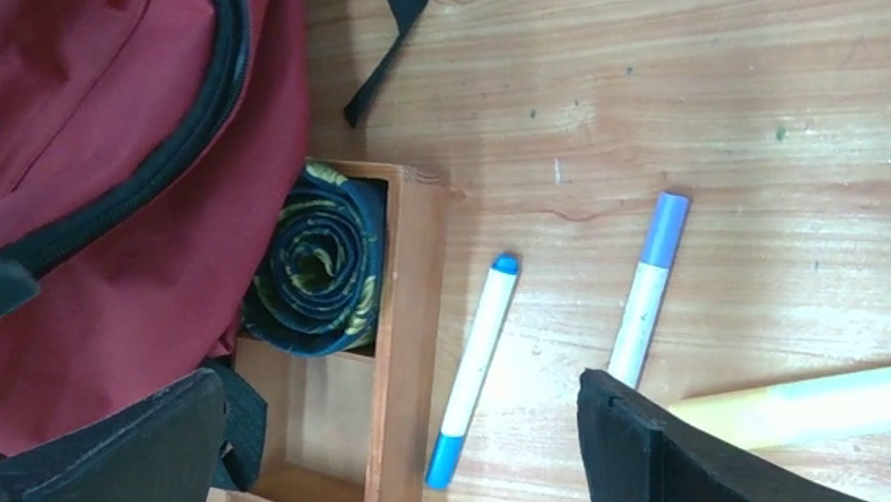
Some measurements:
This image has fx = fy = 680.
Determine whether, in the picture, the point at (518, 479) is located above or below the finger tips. Below
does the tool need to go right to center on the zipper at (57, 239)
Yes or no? No
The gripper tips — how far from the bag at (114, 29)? Approx. 10.8 inches
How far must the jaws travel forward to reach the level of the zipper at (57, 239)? Approx. 2.7 inches
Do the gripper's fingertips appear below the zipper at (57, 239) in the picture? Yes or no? Yes
